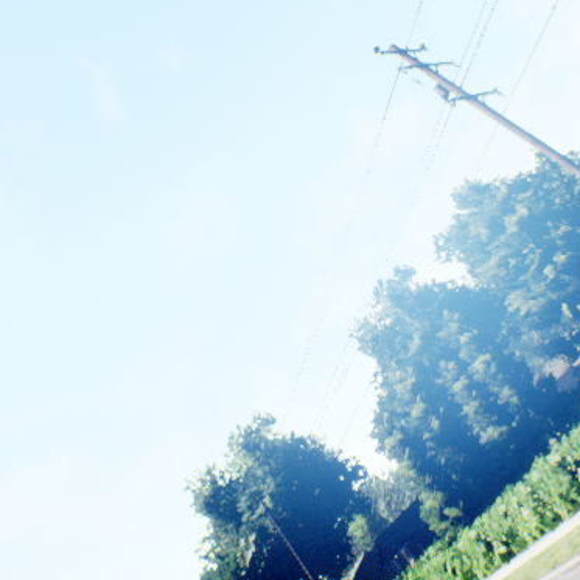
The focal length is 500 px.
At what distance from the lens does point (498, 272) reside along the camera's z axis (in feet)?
167

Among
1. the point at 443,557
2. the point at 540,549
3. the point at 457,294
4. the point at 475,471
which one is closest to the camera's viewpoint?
the point at 540,549

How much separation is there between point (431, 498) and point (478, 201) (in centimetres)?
3066

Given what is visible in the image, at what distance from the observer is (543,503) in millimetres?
16160

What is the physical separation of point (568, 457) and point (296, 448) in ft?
159

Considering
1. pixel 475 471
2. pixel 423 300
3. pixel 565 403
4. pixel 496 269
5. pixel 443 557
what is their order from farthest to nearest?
pixel 423 300 → pixel 496 269 → pixel 565 403 → pixel 475 471 → pixel 443 557

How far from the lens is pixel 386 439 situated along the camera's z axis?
4227 centimetres

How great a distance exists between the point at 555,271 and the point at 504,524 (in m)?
36.2

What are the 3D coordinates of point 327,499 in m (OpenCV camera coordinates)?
(4.81, 22.73, 56.96)

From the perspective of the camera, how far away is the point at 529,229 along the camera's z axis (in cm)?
4898

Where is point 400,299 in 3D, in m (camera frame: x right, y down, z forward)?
(14.17, 1.04, 60.55)

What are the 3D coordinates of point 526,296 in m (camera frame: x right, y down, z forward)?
(26.06, 0.69, 50.96)

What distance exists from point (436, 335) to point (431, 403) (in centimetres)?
906

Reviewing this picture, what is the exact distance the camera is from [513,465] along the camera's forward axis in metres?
41.8

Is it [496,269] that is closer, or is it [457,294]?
[496,269]

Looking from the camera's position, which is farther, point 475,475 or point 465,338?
point 465,338

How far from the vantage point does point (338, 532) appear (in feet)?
172

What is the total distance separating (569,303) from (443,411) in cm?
1794

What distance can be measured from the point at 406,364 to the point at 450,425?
15.6 m

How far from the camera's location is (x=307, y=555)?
4860 centimetres

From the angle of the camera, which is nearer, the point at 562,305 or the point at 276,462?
the point at 562,305

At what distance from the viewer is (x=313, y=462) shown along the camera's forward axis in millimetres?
56455

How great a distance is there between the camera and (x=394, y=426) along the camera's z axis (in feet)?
144
